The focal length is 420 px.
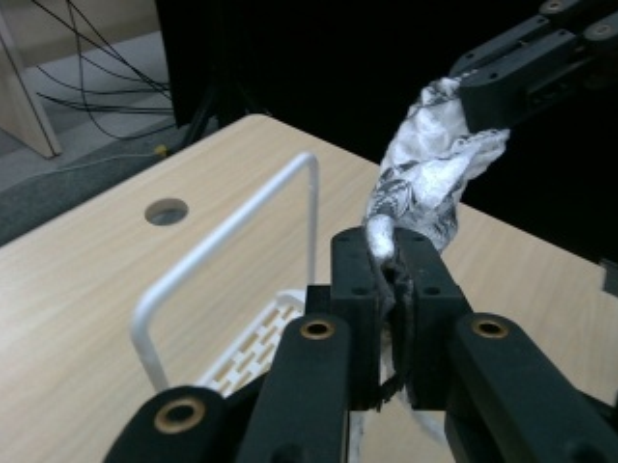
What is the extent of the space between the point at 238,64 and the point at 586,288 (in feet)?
4.221

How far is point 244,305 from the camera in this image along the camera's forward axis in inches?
16.35

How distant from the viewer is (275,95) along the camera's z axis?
142.6 cm

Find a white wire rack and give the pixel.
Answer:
(219, 238)

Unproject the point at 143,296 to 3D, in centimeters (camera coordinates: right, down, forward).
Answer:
(-14.9, 5.9, 39.3)

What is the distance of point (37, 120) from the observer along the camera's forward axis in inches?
59.33

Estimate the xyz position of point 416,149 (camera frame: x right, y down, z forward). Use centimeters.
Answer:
(4.0, -3.0, 15.3)

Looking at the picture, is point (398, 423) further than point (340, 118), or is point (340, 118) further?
point (340, 118)

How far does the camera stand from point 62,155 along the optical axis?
1598 mm

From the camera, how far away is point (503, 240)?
488 millimetres

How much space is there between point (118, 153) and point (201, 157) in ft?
3.920

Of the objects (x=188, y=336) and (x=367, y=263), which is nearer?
(x=367, y=263)

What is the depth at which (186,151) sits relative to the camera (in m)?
0.597

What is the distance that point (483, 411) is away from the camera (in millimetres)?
57

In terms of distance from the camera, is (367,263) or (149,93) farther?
(149,93)

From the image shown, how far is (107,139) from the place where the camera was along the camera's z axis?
66.32 inches

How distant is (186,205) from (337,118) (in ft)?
2.874

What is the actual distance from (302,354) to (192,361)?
33.9 cm
